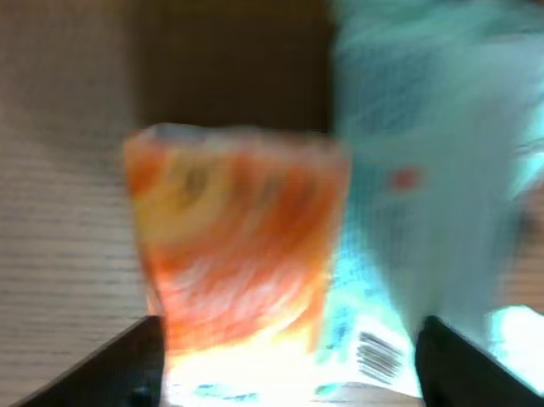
(1) wrist view, how much up or down to line the jaws with the orange pack seen at (x=240, y=188)?
Solution: From the hand camera's perspective, the orange pack seen at (x=240, y=188) is offset from the gripper centerline by 3.5 cm up.
(2) In the direction the gripper is pointing, how far off is the orange pack seen at (x=240, y=188)?
Solution: The forward offset of the orange pack seen at (x=240, y=188) from the gripper's fingertips along the approach axis is 0.9 cm.
(3) How much do the fingers need to go left or right to get in line with the orange pack seen at (x=240, y=188)?
Solution: To line the gripper up with the orange pack seen at (x=240, y=188), it needs to move 1.0 cm to the left.
